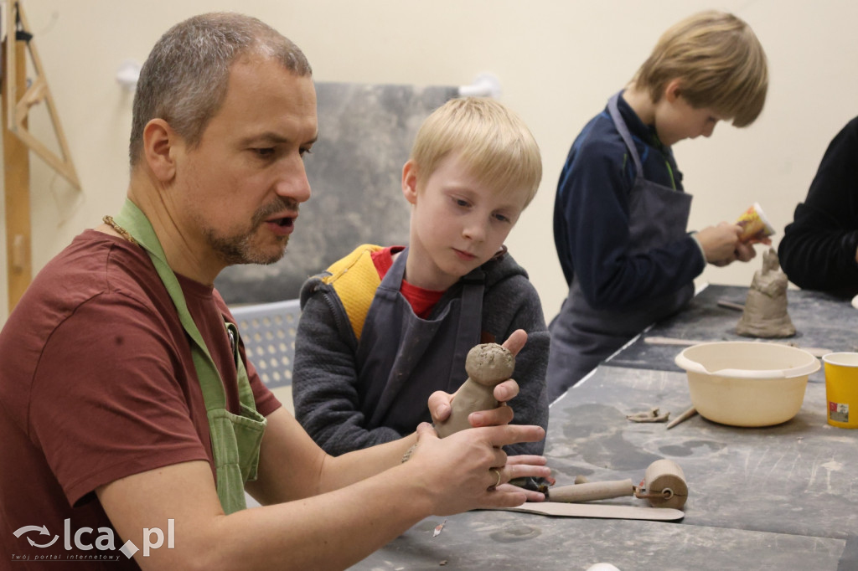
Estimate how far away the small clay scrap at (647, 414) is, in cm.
182.5
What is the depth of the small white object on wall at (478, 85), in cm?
363.3
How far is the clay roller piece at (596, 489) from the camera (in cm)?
142.3
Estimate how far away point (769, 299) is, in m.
2.371
